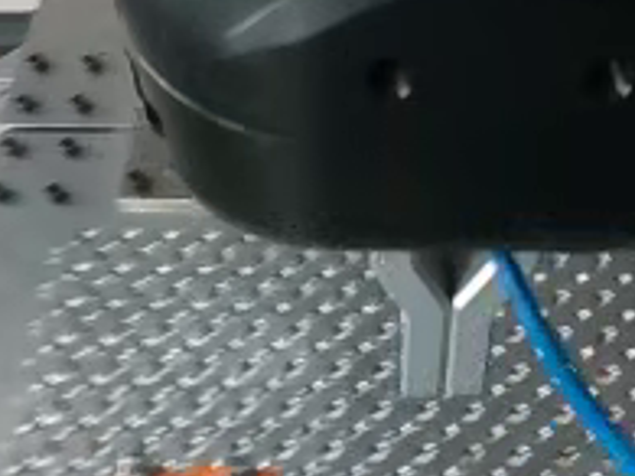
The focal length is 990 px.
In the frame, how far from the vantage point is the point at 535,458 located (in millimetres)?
408

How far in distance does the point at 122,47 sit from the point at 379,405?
267 mm

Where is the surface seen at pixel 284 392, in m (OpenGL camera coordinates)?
(-0.015, -0.069, -0.436)

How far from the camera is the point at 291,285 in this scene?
1.540ft

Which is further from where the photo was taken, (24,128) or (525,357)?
(24,128)

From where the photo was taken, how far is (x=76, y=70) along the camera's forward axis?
1.855 ft

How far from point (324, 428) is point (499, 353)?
3.40 inches

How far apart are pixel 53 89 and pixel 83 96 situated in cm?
1.9

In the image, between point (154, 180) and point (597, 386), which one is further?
point (154, 180)

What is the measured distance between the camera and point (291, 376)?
0.44 meters

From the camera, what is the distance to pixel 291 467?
415 millimetres

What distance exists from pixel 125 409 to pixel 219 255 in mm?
89

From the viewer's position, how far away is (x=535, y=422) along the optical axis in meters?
0.42

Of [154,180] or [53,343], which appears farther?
[154,180]

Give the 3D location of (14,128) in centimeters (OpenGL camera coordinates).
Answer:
(-16.0, 5.7, -54.3)

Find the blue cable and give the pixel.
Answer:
(630, 464)

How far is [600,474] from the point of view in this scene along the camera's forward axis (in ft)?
1.32

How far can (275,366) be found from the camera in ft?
1.46
